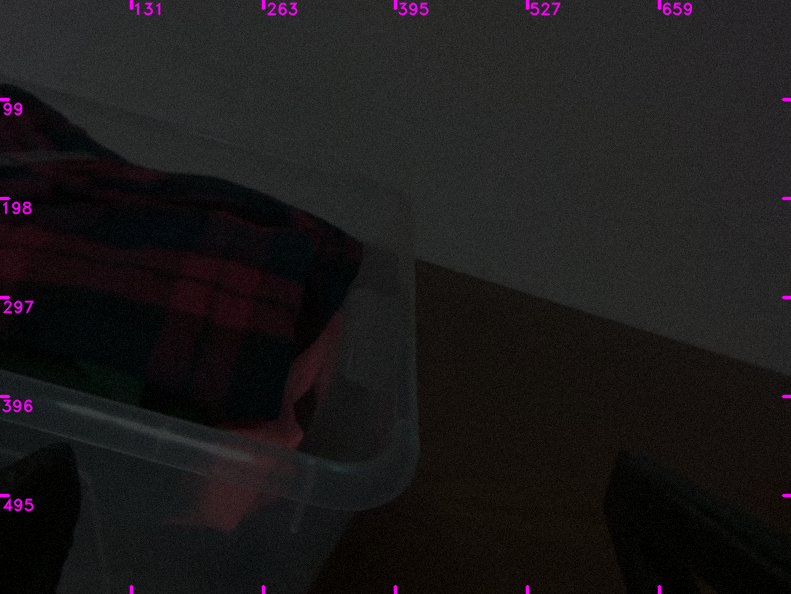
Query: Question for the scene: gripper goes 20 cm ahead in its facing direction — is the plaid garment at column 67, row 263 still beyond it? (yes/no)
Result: No.
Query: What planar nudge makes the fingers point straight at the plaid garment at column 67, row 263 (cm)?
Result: 10.0 cm left and 0.1 cm up.
